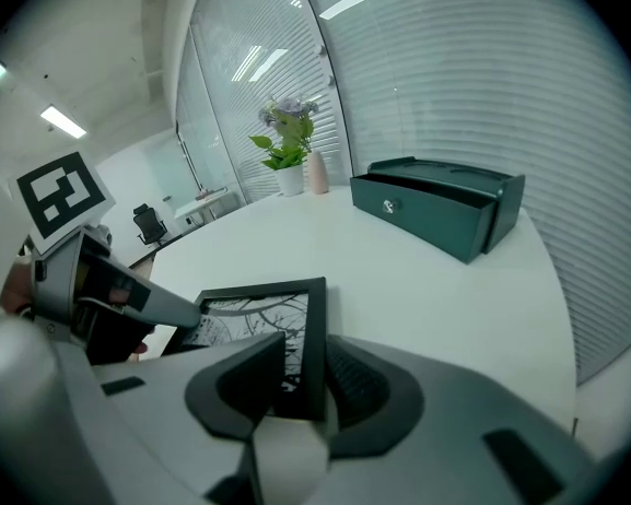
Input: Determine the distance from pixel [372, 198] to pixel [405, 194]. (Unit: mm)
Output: Roughly 73 mm.
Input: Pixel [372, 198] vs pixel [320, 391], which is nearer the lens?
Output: Pixel [320, 391].
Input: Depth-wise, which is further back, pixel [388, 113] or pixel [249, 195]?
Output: Pixel [249, 195].
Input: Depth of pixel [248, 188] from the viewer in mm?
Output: Roughly 1132 mm.
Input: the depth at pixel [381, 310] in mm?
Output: Roughly 128 mm.
